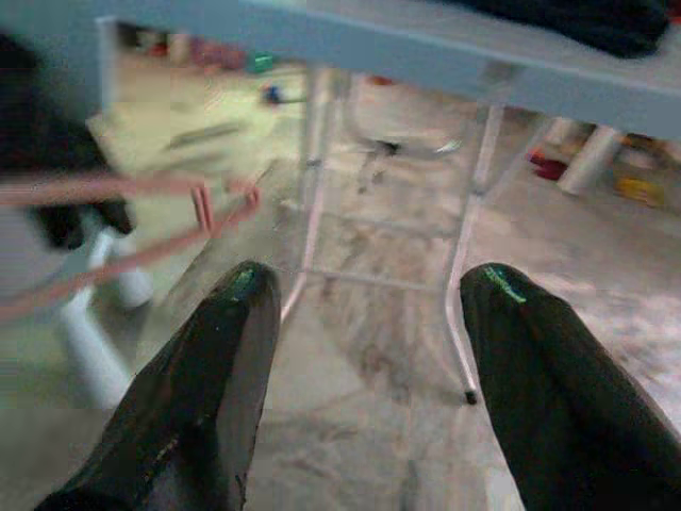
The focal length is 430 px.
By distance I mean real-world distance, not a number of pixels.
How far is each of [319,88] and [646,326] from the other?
112.1 cm

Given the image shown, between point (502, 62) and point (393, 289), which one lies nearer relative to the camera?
point (502, 62)

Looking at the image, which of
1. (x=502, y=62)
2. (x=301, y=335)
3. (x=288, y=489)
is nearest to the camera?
(x=502, y=62)

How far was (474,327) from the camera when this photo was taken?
0.315 feet

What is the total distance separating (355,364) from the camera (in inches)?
37.97

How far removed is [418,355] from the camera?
39.69 inches

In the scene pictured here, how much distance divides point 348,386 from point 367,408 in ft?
0.196

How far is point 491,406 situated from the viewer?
8.6 centimetres

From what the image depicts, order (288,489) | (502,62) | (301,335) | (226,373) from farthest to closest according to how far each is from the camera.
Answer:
(301,335)
(288,489)
(502,62)
(226,373)

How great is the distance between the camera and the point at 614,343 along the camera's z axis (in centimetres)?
113.5

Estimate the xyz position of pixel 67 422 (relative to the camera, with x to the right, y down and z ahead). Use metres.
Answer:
(-0.522, 0.327, 0.814)

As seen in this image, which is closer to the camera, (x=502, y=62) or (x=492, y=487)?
(x=502, y=62)

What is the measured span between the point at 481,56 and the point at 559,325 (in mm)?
357

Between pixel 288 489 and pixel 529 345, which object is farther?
pixel 288 489

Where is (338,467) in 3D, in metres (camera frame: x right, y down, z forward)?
(-0.004, 0.411, 0.810)

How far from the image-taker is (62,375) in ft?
2.824

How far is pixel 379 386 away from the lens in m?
0.933

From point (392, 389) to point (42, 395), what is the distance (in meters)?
0.704

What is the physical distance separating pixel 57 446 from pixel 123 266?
0.351m

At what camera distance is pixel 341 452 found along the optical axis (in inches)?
32.57

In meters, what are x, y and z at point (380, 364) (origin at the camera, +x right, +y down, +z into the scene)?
(0.089, 0.258, 0.974)

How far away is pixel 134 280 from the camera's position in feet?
3.032

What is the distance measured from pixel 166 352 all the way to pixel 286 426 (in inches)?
33.51
